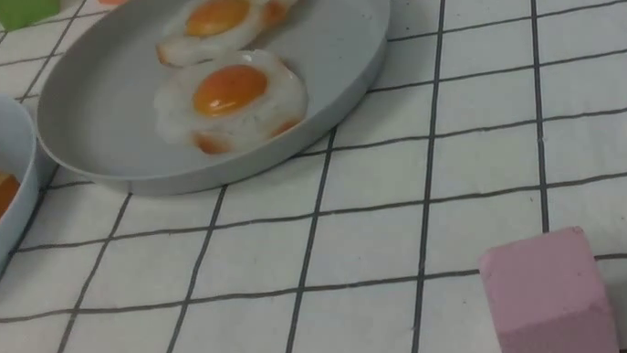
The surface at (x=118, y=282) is 0 centimetres above the work surface.
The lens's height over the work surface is 24 centimetres.
